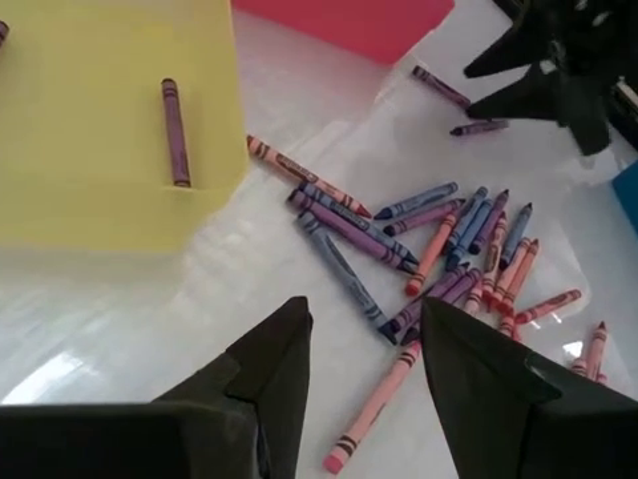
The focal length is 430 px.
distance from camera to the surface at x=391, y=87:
38.0 centimeters.
